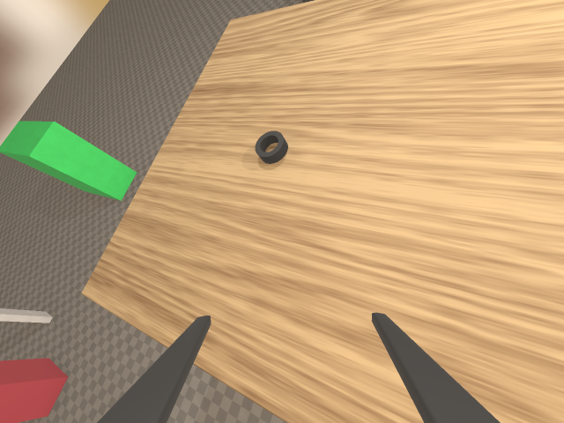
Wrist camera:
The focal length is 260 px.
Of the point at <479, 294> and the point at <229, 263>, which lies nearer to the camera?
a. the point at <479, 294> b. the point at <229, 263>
a
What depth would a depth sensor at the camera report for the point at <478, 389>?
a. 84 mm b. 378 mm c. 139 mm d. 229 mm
d
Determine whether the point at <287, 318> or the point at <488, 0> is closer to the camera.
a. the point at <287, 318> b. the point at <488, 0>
a
